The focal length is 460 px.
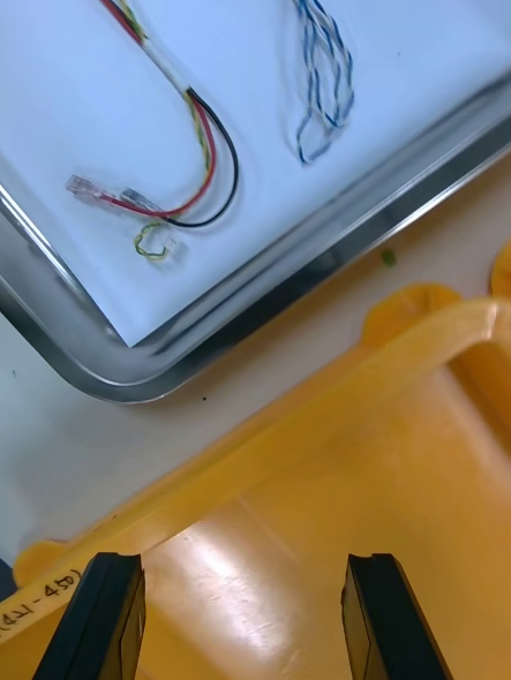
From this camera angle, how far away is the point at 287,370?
0.224m

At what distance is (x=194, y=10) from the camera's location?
177 millimetres

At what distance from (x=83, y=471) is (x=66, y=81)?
192 mm

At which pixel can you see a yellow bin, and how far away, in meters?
(360, 520), 0.245 meters

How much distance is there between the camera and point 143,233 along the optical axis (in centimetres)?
20.4

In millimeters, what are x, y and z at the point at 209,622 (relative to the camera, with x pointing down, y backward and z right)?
(173, -272, -28)

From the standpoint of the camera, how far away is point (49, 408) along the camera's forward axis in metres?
0.239

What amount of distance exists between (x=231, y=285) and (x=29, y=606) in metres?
0.164

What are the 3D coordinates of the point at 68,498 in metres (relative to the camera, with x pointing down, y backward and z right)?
(0.091, -0.256, -0.107)

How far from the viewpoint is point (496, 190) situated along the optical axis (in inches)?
7.68

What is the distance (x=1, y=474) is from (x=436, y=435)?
0.238m

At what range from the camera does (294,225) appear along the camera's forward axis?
0.653 ft

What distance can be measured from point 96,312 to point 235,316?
0.072 meters

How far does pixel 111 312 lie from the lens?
215 mm

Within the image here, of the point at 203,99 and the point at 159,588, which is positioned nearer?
the point at 203,99

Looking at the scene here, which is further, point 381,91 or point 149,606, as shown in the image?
point 149,606

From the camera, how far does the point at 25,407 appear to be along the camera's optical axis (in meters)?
0.239
